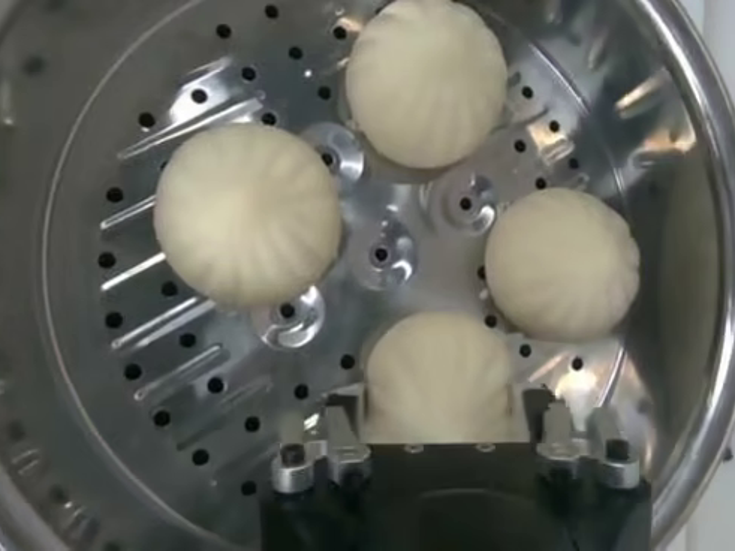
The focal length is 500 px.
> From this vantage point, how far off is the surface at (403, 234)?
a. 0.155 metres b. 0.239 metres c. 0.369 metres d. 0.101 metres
b. 0.239 metres
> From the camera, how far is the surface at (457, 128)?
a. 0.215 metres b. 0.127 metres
a. 0.215 metres
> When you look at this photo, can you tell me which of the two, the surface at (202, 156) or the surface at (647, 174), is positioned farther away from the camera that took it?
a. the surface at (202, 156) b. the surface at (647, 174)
b. the surface at (647, 174)
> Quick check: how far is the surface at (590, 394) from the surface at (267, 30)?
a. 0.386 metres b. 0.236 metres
b. 0.236 metres
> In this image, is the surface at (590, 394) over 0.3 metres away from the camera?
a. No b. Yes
a. No
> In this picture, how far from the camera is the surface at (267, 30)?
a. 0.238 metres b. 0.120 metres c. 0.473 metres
a. 0.238 metres
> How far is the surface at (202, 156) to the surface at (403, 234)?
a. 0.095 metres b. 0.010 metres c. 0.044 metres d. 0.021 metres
a. 0.095 metres
